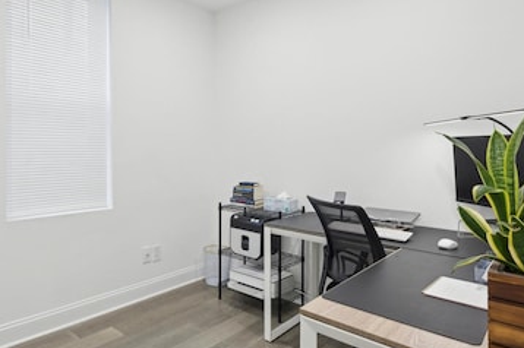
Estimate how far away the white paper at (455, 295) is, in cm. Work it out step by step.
Endpoints: (423, 290), (488, 306)
Real size ≈ 25.2 cm
Size in the image = √((488 - 423)² + (306 - 290)²) = 67 px
Focal length ≈ 360 px
Depth = focal length × real size / size in the image = 360 × 25.2 / 67 = 135.4 cm
